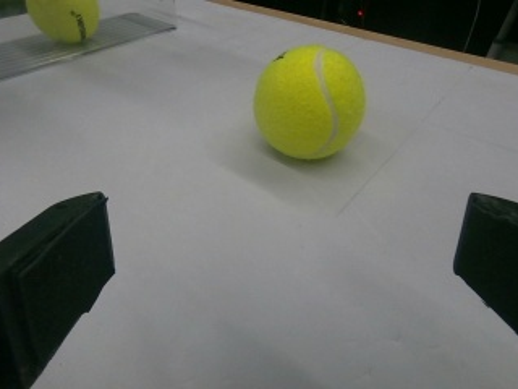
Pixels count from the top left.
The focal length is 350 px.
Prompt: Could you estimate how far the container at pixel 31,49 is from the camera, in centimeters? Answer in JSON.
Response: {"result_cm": 32.9}

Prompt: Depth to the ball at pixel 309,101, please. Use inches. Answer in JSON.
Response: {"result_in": 7.2}

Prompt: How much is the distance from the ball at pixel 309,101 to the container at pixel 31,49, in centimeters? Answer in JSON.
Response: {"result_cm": 29.4}

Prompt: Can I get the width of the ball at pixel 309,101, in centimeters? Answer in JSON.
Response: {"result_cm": 6.1}

